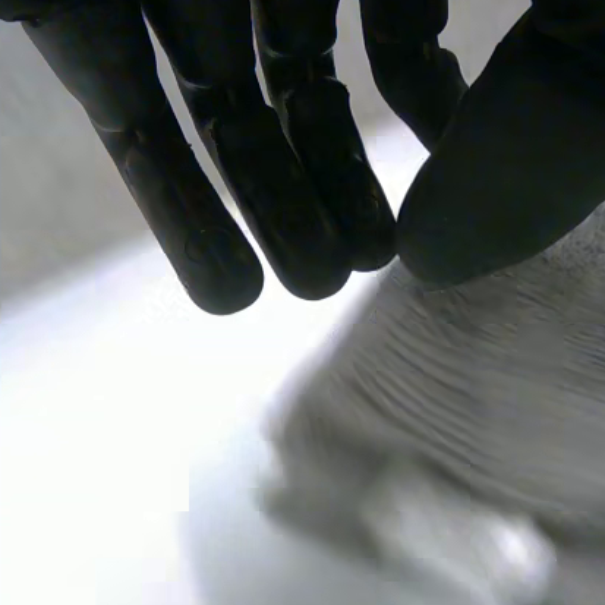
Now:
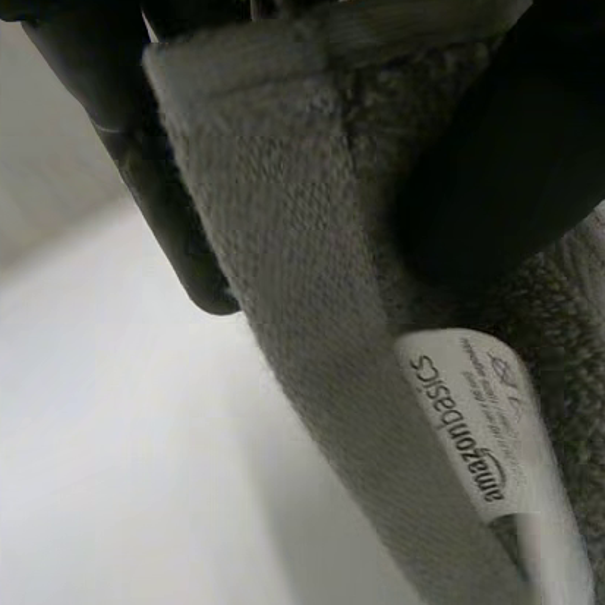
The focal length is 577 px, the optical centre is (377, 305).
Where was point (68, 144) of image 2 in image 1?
out of view
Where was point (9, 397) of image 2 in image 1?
out of view
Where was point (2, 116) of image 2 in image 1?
out of view
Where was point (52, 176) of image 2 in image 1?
out of view
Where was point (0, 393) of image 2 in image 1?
out of view
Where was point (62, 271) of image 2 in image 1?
out of view
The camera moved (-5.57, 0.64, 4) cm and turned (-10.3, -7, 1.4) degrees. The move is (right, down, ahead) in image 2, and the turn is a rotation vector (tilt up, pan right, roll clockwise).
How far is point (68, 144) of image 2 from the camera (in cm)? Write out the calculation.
Same point in image 1: out of view, so can't triangulate
Depth ≈ 57.4 cm
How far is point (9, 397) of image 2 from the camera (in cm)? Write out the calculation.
Same point in image 1: out of view, so can't triangulate
Depth ≈ 42.2 cm
